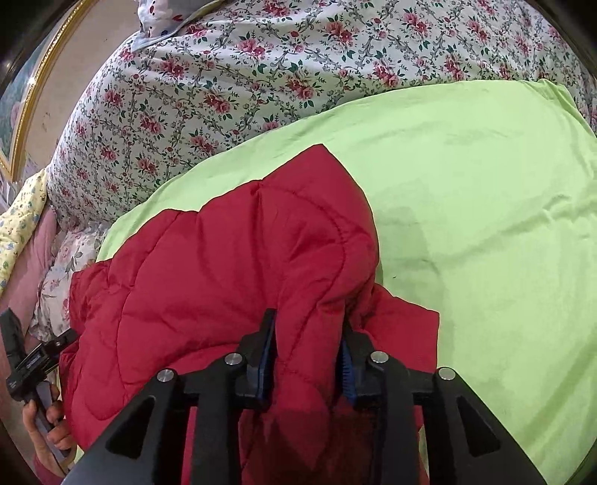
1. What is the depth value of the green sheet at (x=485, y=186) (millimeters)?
Its depth is about 163 mm.
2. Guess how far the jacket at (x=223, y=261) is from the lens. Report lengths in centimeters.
12.8 cm or so.
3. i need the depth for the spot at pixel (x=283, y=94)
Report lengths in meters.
Roughly 0.317 m from the viewpoint.
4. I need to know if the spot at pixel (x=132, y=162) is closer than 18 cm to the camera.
no
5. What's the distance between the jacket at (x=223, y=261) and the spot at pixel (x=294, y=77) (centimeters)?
They're about 33.0 cm apart.
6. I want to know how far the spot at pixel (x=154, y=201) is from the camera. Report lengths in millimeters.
Around 410 mm.
